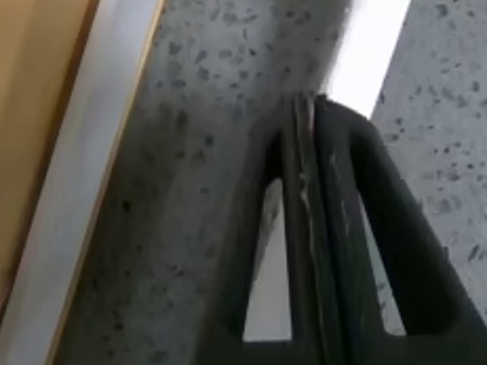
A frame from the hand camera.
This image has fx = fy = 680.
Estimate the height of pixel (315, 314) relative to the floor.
84 mm
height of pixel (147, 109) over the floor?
0 mm
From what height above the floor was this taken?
177 mm
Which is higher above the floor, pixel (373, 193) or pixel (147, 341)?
Pixel (373, 193)
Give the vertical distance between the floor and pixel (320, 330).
86 mm
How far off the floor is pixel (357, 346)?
90 mm
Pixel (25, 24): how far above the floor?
75 mm
